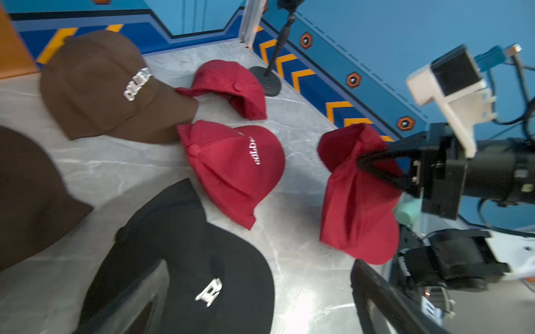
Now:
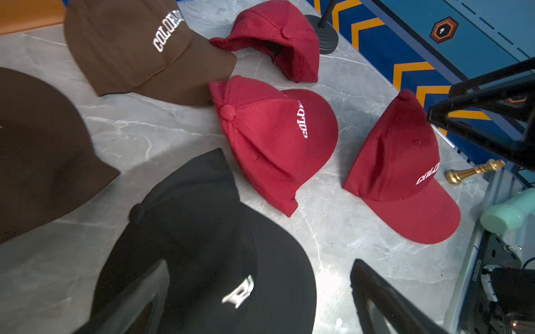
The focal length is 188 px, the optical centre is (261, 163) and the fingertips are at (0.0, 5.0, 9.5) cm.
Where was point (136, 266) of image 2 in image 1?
[125, 275]
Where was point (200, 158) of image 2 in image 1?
[172, 187]
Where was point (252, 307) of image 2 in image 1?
[222, 306]
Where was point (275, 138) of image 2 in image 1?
[234, 167]
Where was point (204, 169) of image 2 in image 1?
[176, 195]
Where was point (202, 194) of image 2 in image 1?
[176, 215]
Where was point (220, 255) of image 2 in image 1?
[193, 261]
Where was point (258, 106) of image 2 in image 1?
[218, 143]
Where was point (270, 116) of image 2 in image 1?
[228, 150]
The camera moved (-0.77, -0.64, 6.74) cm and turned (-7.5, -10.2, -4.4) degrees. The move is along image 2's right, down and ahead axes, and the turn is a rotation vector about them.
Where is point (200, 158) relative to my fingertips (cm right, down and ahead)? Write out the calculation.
Match in image 1: (172, 187)
Lens distortion: small
Corrected for the turn = (172, 187) rotated by (7.5, 10.2, 4.4) degrees = (210, 156)
Shift in x = 210 − 200 = 10 px
Pixels from centre = 210 − 261 = -51 px
Depth = (focal length × move right − pixels from centre × move ahead) / shift = (188 × (-0.77) − (-51) × 6.74) / 10 = (-144.76 − (-343.74)) / 10 = 198.98 / 10 = 19.9 cm
Right of the camera = (x − centre x) × depth / focal length = (200 − 261) × 19.9 / 188 = -6.5 cm
Down from the camera = (y − centre y) × depth / focal length = (158 − 163) × 19.9 / 188 = -0.5 cm
Offset = (right, down, depth) − fingertips = (-6.5, -0.5, 19.9) − (0.0, 5.0, 9.5) = (-6.5, -5.5, 10.4) cm
Between the fingers? no
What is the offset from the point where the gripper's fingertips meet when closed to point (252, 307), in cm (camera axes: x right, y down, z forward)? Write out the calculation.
Match in image 1: (222, 306)
Lens distortion: small
Corrected for the turn = (222, 306) rotated by (7.5, 10.2, 4.4) degrees = (249, 266)
Shift in y = 266 − 307 = -41 px
Pixels from centre = 266 − 163 = 103 px
Depth = (focal length × move down − pixels from centre × move ahead) / shift = (188 × (-0.64) − 103 × 6.74) / (-41) = (-120.32 − 694.22) / (-41) = -814.54 / (-41) = 19.9 cm
Right of the camera ≈ -1.0 cm
Down from the camera ≈ 14.3 cm
Offset = (right, down, depth) − fingertips = (-1.0, 14.3, 19.9) − (0.0, 5.0, 9.5) = (-1.0, 9.3, 10.4) cm
Between the fingers? no
